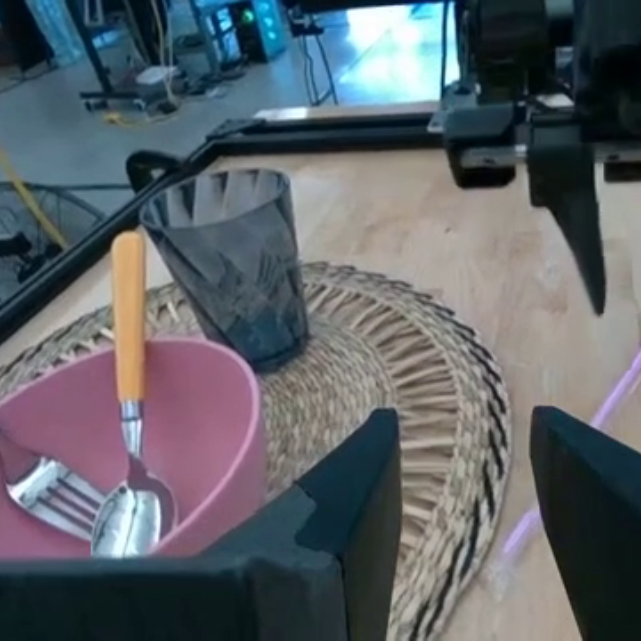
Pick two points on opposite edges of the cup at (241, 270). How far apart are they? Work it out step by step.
Actual size ≈ 7.5 cm
Opposite edges: (172, 279), (298, 263)
Apparent size = √((298 - 172)² + (279 - 263)²) = 127 px
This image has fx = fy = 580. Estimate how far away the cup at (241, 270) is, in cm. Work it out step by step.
Depth = focal length × actual size / apparent size = 580 × 7.5 / 127 = 34.3 cm
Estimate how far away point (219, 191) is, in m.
0.380
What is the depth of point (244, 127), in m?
0.765
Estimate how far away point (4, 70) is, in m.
5.116
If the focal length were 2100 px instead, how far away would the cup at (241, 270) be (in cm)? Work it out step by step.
Depth = focal length × actual size / apparent size = 2100 × 7.5 / 127 = 124.0 cm
